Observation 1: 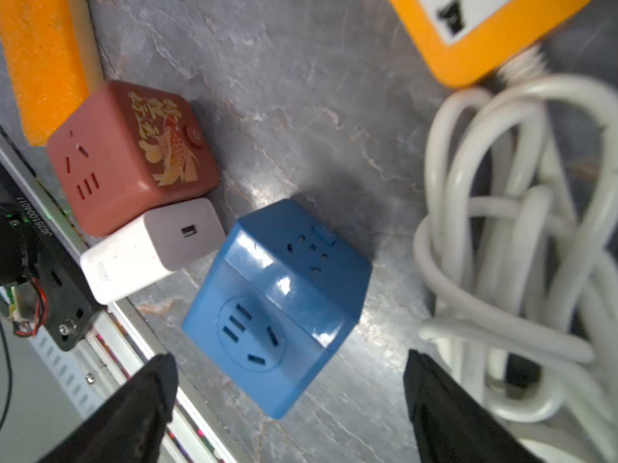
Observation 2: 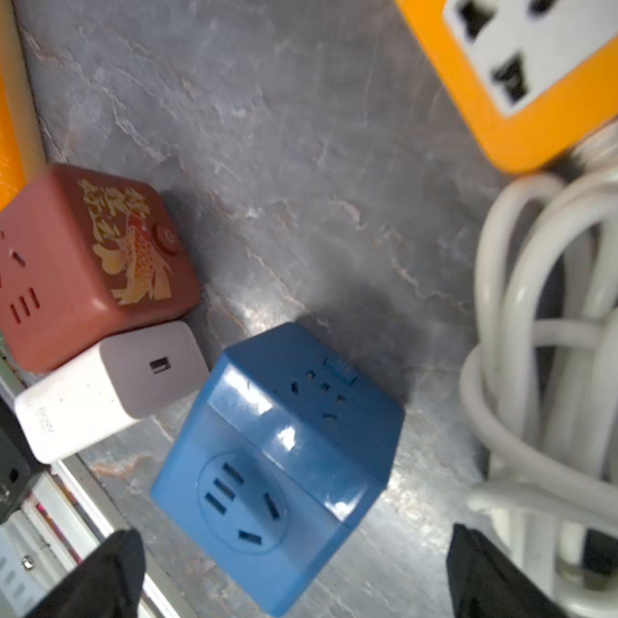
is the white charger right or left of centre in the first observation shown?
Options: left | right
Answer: left
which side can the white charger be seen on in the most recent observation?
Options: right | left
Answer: left
